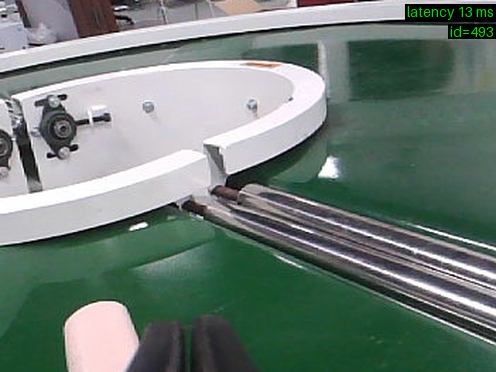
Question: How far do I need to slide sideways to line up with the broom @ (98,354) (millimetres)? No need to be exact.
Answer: 41 mm left

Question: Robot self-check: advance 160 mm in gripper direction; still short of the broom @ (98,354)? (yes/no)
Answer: yes

